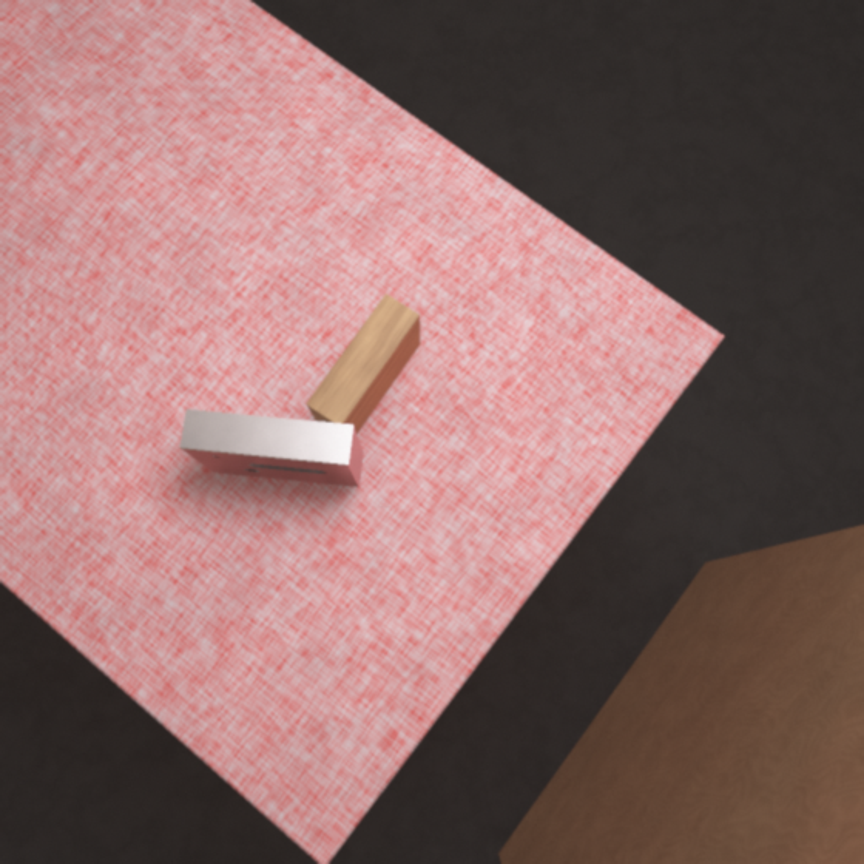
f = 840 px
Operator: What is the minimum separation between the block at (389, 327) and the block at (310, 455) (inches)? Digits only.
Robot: 0.2
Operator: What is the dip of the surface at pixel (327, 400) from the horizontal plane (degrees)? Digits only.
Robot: 0
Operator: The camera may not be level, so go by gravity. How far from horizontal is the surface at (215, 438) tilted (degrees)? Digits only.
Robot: 0
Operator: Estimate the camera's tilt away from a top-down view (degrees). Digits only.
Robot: 13
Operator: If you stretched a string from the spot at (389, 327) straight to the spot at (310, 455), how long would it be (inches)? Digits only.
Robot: 5.4
